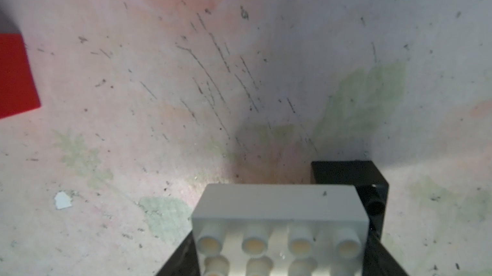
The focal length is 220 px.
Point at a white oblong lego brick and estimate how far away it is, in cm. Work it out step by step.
Position in the image: (347, 245)
Edge pixels: (341, 228), (352, 258)
Size in pixels = √((352 - 341)² + (258 - 228)²) = 32 px
True size ≈ 1.1 cm
Distance from the camera = focal length × true size / size in pixels = 220 × 1.1 / 32 = 7.6 cm
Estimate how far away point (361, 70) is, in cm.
9.9
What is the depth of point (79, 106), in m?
0.11
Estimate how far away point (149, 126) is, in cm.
10.9
